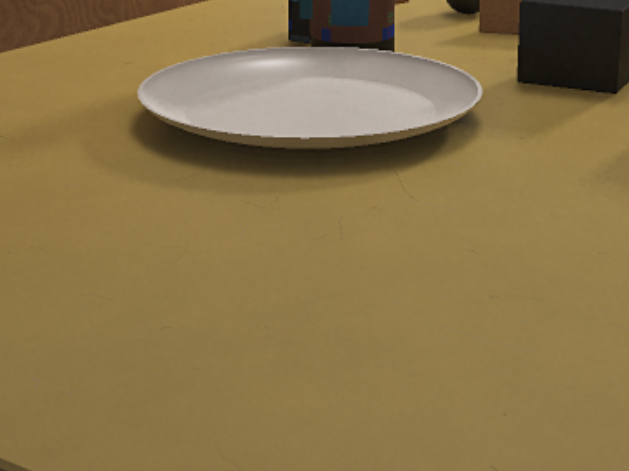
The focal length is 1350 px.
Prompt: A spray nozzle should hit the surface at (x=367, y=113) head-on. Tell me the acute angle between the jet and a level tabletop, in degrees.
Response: 90 degrees.

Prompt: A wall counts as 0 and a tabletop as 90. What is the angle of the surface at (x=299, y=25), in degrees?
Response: 0 degrees.

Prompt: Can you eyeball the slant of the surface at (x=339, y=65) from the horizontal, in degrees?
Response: 25 degrees.

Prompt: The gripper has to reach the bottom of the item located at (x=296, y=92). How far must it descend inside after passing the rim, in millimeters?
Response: 14 mm.

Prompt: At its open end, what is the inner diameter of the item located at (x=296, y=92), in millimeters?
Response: 193 mm.

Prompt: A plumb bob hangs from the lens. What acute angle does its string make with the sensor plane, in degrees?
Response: 22 degrees.

